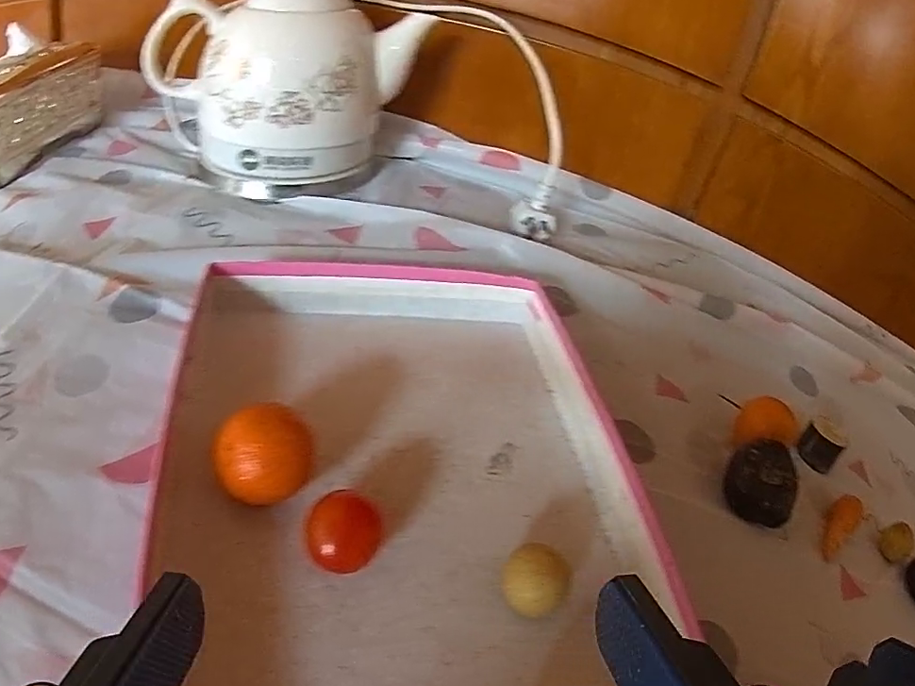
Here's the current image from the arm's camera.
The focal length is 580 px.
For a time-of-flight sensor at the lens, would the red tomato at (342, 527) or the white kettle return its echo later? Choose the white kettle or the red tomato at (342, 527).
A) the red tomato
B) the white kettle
B
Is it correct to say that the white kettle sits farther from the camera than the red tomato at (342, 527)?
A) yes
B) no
A
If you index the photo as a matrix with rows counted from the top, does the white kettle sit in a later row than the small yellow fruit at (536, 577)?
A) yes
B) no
B
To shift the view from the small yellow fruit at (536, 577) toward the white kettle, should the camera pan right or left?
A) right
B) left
B
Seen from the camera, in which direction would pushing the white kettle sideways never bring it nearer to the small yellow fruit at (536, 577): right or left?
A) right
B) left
B
